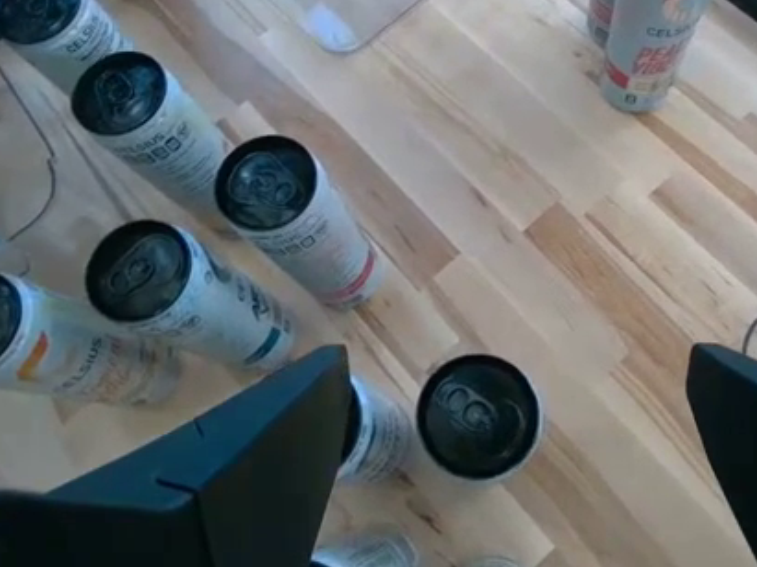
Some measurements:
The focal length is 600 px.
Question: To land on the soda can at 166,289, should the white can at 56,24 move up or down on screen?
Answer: down

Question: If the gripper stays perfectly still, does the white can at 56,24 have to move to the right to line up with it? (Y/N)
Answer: Y

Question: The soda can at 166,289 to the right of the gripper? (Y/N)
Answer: N

